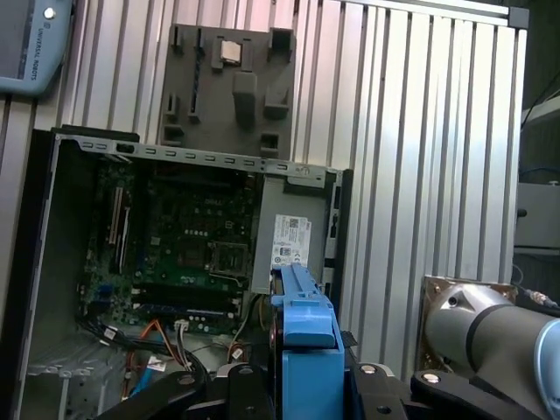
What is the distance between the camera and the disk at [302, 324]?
Maybe 12.4 cm.
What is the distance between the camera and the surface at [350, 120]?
Maybe 58.6 cm.
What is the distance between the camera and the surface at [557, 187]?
Maybe 109.9 cm.
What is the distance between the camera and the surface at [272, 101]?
Maybe 55.4 cm.
